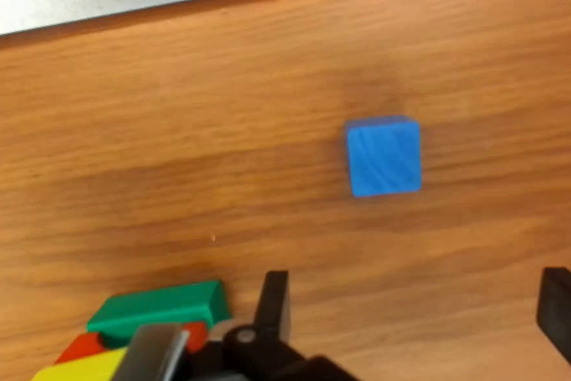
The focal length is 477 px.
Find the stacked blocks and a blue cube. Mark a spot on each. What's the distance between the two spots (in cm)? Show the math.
Stacked blocks: at (77, 380), depth ≈ 17.2 cm
Blue cube: at (384, 156), depth ≈ 19.1 cm
Difference in the image plane ≈ 14.1 cm
Depth difference = 19.1 - 17.2 = 1.9 cm
Total distance = √(difference in the image plane² + depth difference²) = √(14.1² + 1.9²) = 14.2 cm
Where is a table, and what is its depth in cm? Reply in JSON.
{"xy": [180, 195], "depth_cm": 22.8}
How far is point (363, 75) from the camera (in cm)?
21.0
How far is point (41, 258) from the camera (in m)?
0.239
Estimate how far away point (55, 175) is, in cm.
22.4
